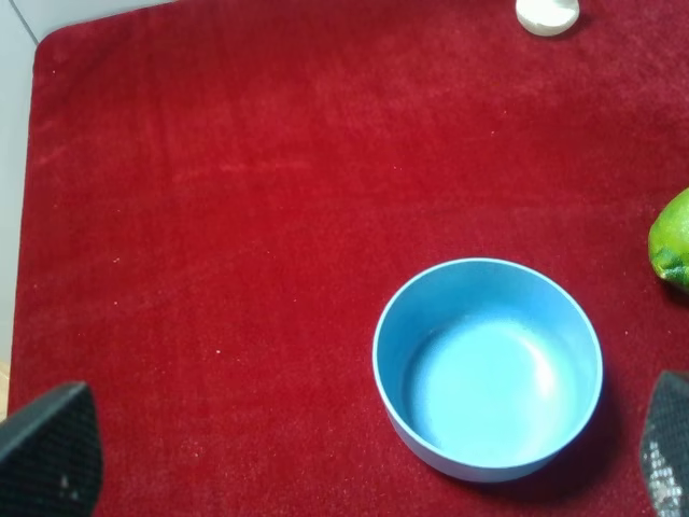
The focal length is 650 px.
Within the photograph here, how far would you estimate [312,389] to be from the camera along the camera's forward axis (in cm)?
38.2

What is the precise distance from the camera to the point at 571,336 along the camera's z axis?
0.350m

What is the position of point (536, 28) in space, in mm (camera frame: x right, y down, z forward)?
(156, -183, 533)

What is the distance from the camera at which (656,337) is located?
15.06 inches

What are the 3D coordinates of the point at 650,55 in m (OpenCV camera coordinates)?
(0.239, -0.155, 0.514)

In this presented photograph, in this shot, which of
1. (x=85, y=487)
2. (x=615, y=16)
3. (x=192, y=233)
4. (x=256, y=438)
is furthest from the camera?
(x=615, y=16)

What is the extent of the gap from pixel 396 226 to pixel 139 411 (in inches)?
7.84

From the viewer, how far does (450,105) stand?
503 millimetres

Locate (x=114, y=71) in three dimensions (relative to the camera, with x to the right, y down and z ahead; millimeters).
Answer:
(-193, -155, 557)

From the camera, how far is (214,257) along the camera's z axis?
1.444ft

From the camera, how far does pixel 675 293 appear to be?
1.303 ft

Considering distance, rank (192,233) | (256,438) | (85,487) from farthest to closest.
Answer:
(192,233), (256,438), (85,487)

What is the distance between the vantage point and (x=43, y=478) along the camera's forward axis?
0.093 metres

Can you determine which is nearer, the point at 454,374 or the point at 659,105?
the point at 454,374

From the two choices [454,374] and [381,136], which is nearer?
[454,374]

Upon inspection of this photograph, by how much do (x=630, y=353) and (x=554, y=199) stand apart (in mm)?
117

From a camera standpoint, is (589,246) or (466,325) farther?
(589,246)

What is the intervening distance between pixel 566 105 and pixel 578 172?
67 millimetres

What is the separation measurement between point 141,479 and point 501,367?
209 mm

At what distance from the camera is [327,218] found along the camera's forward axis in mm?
452

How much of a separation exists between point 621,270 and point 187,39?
40.1 cm

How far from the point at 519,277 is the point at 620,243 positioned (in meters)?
0.106

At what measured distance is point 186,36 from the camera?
1.891ft
